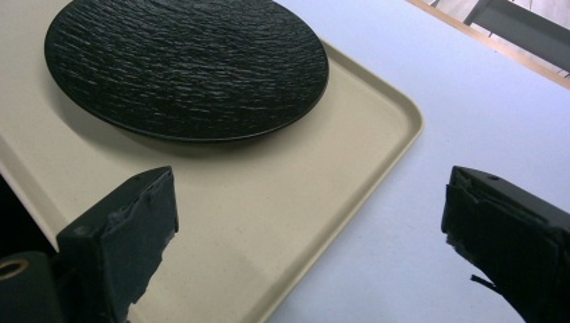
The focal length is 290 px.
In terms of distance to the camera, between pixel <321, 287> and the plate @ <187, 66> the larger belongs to the plate @ <187, 66>.
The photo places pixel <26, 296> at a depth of 5 cm.
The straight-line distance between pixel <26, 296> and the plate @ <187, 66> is 21 cm.
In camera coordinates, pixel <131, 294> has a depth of 7 cm.
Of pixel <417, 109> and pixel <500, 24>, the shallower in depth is pixel <417, 109>.
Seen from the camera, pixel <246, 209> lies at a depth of 18 cm.
